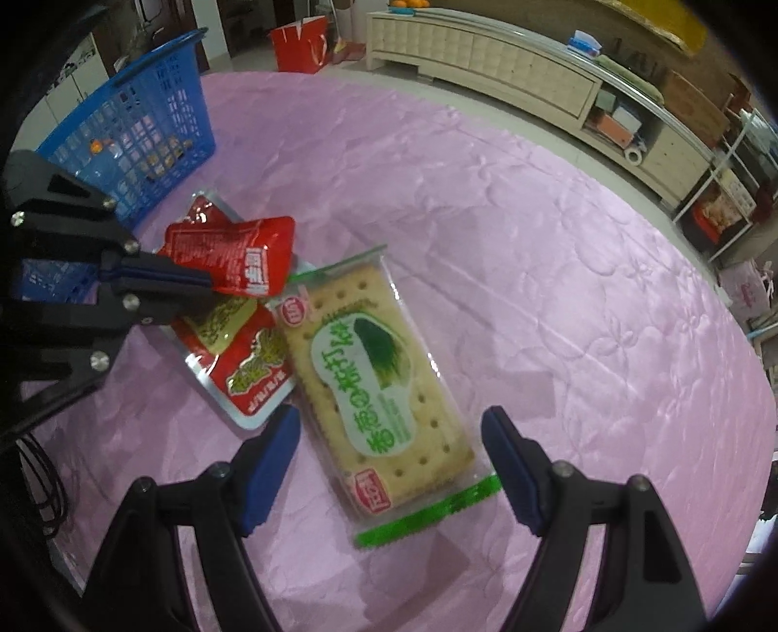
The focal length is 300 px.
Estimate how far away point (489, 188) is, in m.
0.19
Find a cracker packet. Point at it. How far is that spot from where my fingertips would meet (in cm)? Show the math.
Where the fingertips would meet: at (392, 412), depth: about 12.9 cm
Cracker packet: at (395, 442), depth: about 11.2 cm
Forward = object depth - fingertip depth = 11.2 - 12.9 = -1.7 cm
Right of the fingertips: about 0.1 cm
Down from the fingertips: about 0.7 cm
Total distance = sqrt(forward^2 + right^2 + down^2) = sqrt((-1.7)^2 + 0.1^2 + 0.7^2) = 1.8 cm
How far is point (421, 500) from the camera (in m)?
0.11
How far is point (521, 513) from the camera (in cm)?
7.0
